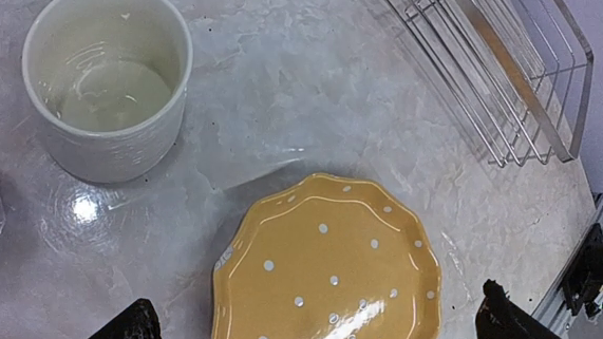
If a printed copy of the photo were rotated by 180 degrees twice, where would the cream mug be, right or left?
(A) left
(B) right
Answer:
A
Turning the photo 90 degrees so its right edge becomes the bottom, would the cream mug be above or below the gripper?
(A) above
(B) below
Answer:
A
